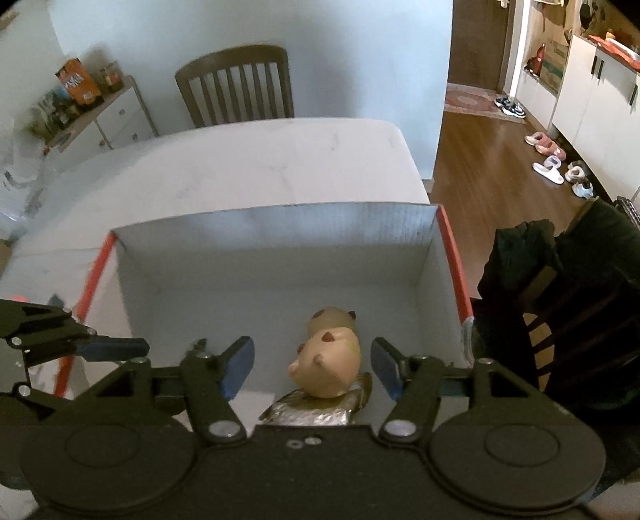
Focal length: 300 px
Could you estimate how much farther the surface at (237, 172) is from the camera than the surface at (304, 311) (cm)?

13.8 cm

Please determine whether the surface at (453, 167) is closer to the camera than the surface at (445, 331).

no

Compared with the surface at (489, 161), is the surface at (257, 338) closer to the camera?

yes

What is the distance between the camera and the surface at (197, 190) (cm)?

40.2 cm

